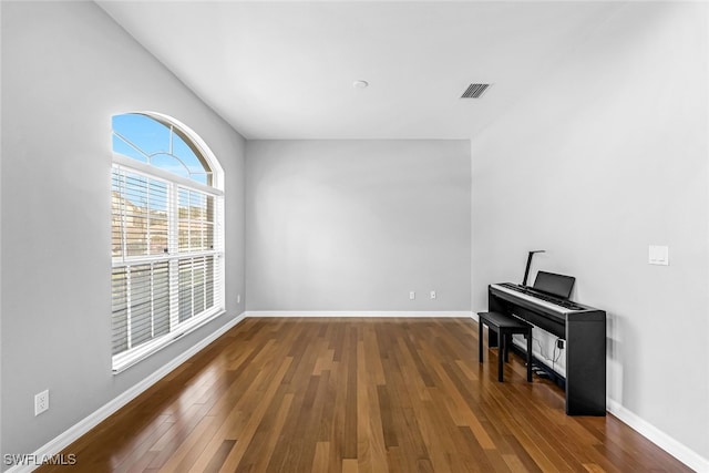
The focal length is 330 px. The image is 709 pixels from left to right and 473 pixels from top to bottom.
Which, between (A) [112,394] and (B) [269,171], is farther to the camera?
(B) [269,171]

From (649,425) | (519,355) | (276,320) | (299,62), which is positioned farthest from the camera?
(276,320)

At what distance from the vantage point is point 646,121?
2.06 metres

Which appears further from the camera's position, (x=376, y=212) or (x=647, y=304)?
(x=376, y=212)

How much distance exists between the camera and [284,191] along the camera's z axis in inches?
204

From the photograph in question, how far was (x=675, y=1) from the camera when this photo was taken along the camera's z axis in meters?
1.87

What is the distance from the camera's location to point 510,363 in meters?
3.30

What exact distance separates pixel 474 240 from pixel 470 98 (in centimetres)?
220

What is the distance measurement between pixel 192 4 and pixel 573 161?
302cm

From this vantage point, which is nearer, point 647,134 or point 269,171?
point 647,134

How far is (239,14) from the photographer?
7.39 feet

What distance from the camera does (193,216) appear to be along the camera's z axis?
375cm

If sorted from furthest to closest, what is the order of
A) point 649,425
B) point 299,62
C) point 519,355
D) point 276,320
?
point 276,320 > point 519,355 > point 299,62 > point 649,425

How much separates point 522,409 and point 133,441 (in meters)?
2.57

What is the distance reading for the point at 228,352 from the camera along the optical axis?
141 inches

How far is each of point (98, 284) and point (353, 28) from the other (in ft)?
8.19

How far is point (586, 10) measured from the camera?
7.24ft

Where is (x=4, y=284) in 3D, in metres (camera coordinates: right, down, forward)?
(-1.71, 0.23, 1.63)

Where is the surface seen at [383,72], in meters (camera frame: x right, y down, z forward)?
(0.27, -1.48, 3.02)

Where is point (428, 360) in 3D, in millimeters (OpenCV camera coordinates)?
(741, 1247, 3355)

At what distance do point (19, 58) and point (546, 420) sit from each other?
375cm

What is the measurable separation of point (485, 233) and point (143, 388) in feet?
13.8

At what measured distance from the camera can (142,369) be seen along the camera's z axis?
107 inches
